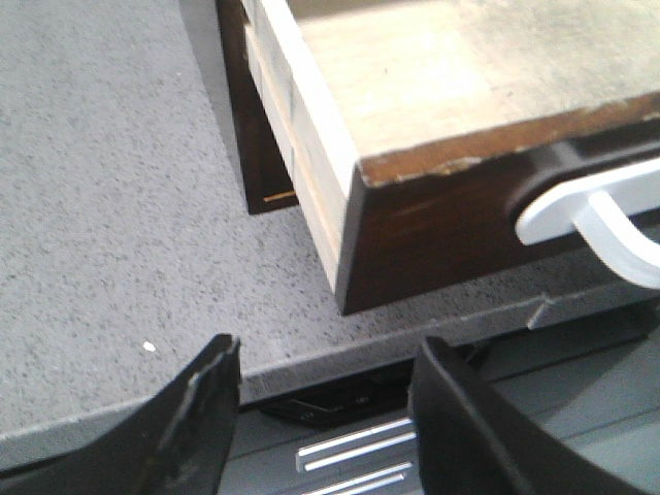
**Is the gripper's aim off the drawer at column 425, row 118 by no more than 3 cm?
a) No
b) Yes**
a) No

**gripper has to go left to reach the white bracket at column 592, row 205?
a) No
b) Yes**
a) No

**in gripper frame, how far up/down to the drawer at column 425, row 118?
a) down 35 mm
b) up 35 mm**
b) up 35 mm

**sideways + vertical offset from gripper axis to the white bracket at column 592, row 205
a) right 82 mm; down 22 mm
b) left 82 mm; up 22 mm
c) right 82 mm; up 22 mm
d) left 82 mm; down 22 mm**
c) right 82 mm; up 22 mm

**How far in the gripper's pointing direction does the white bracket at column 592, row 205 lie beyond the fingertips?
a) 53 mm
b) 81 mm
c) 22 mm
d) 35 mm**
a) 53 mm

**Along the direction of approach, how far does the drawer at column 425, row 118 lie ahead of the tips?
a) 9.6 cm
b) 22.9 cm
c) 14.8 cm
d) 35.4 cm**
c) 14.8 cm

